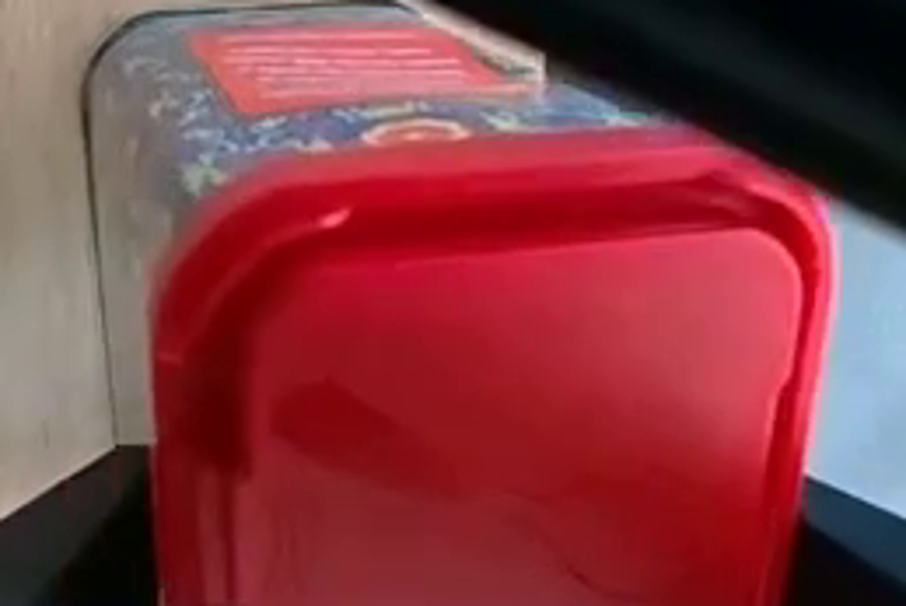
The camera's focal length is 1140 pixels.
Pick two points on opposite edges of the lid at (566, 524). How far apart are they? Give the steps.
True size ~ 4.5 cm
Edges: (162, 536), (792, 518)
Size in pixels = sqrt((792 - 162)**2 + (536 - 518)**2) = 630 px
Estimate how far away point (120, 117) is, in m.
0.121
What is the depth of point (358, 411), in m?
0.070
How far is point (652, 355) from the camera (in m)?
0.073
